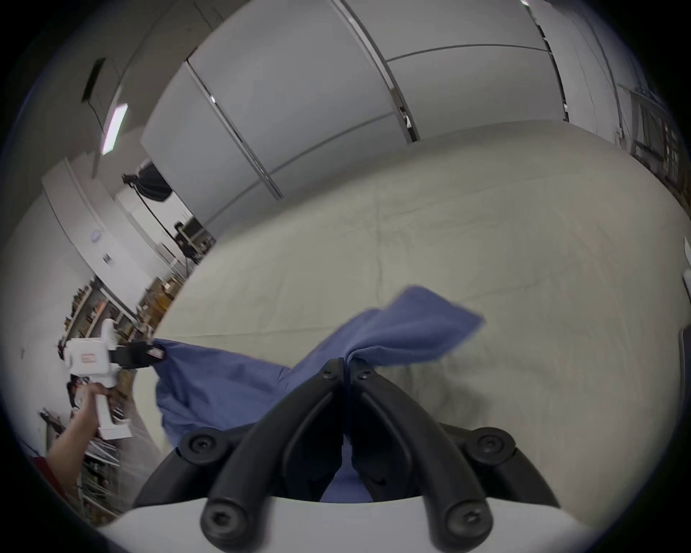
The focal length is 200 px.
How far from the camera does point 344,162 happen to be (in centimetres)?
117.1

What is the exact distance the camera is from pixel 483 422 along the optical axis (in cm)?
12.2

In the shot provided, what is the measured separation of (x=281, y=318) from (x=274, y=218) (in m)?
0.563

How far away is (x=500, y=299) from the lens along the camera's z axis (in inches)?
7.24

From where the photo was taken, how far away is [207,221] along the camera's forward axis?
164.8 centimetres

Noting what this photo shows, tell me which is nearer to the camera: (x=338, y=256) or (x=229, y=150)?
(x=338, y=256)

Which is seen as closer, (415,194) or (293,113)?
(415,194)

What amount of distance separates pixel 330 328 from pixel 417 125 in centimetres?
121.9

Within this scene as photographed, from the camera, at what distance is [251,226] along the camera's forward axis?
908mm

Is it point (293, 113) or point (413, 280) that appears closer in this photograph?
point (413, 280)

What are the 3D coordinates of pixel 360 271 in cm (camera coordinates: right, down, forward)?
(2.4, -0.8, 31.9)

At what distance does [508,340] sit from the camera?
0.506ft

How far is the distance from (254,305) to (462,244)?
1.315ft

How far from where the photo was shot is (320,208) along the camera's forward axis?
0.591 meters

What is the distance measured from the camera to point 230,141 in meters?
1.091

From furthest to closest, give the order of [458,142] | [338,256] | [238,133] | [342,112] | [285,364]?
[238,133] > [342,112] > [458,142] > [338,256] > [285,364]

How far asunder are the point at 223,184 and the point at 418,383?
1.790 meters

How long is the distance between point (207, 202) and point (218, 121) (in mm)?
745

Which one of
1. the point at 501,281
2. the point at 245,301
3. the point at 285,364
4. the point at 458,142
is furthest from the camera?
the point at 458,142

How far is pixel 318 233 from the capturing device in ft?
1.569

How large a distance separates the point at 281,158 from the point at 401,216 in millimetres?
1190

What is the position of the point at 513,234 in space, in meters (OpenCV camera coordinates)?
(0.237, -0.059, 0.220)

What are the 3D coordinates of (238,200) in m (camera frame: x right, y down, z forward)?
(-0.874, -0.624, 1.457)
